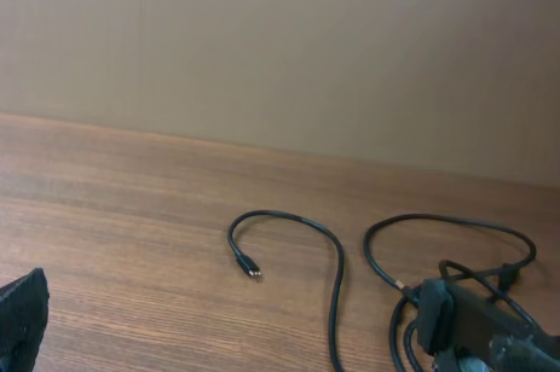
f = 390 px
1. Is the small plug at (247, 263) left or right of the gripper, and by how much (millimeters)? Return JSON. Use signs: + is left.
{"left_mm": -6}
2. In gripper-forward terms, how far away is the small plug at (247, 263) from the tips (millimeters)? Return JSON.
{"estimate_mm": 227}
